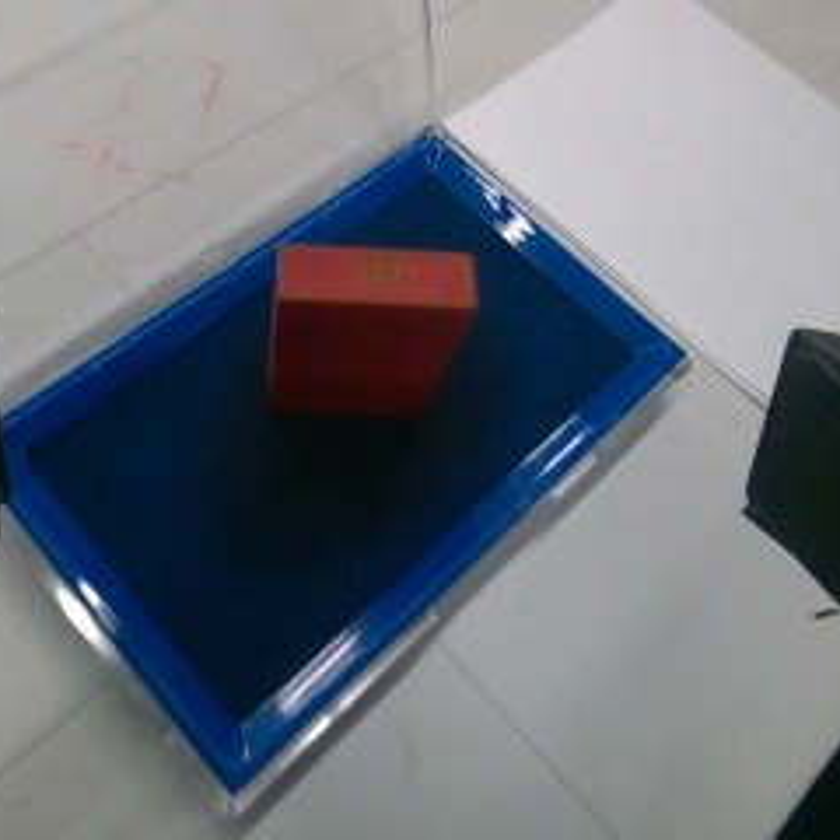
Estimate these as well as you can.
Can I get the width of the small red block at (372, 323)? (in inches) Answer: 1.3
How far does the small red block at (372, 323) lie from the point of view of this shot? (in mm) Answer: 126
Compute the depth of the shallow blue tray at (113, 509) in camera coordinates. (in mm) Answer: 146
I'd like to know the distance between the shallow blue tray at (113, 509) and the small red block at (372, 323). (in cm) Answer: 6.2
